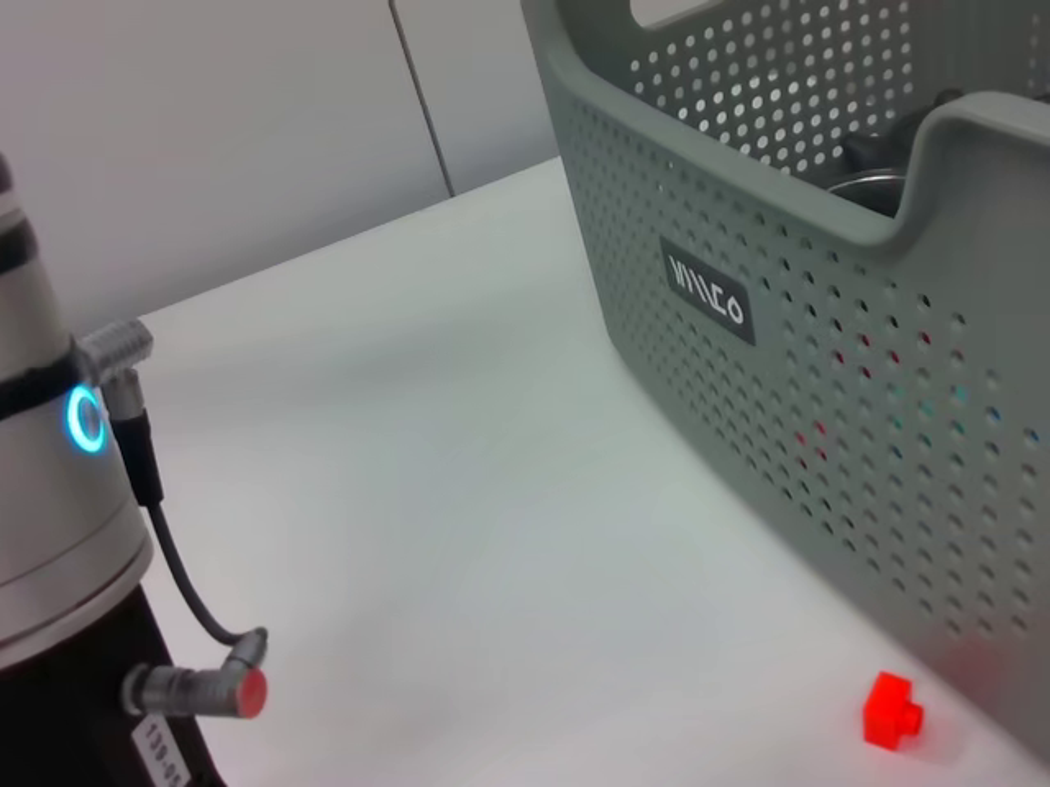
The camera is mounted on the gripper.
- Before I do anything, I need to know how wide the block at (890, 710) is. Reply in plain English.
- Probably around 17 millimetres.
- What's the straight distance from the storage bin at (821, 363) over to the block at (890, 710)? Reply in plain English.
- approx 103 millimetres
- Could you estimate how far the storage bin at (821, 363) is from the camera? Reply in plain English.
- I'd estimate 270 millimetres.
